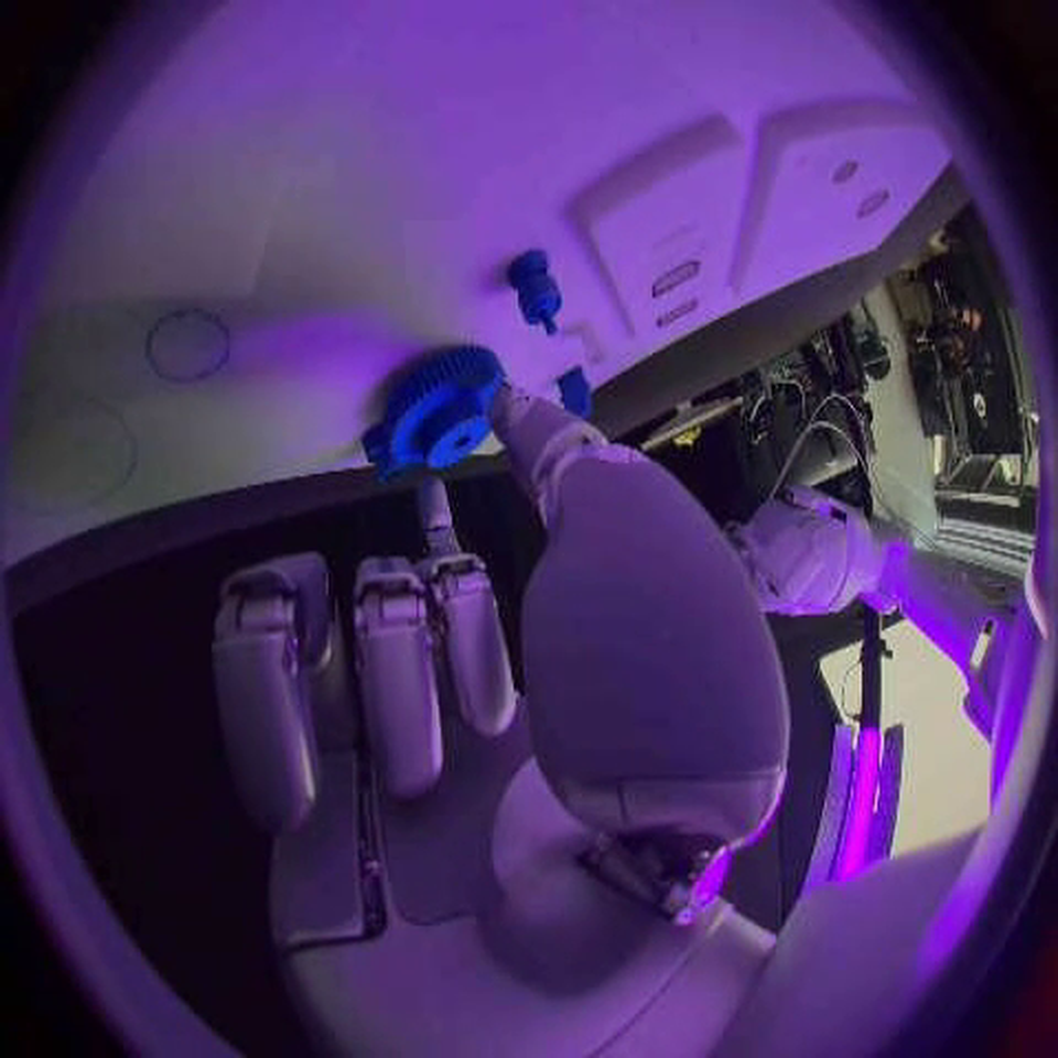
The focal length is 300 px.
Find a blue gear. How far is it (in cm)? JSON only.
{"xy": [439, 413], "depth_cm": 11.9}
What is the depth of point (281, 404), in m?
0.083
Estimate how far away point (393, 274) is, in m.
0.065
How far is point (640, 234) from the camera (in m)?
0.077
